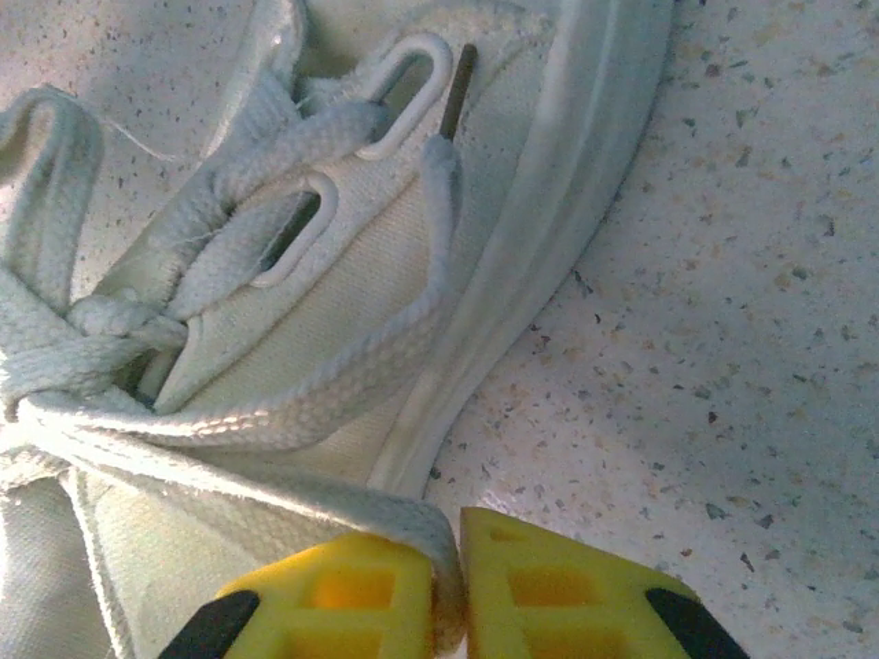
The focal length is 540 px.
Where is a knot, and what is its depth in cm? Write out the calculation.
Pixel: (99, 315)
Edge pixels: (70, 310), (185, 334)
Size in the image = sqrt((185 - 70)**2 + (334 - 310)**2) = 117 px
Physical size ~ 1.9 cm
Depth = focal length * physical size / size in the image = 540 * 1.9 / 117 = 8.8 cm
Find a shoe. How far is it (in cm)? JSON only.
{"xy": [492, 175], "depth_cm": 9.6}
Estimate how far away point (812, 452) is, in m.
0.111
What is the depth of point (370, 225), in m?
0.096
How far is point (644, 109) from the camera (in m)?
0.116
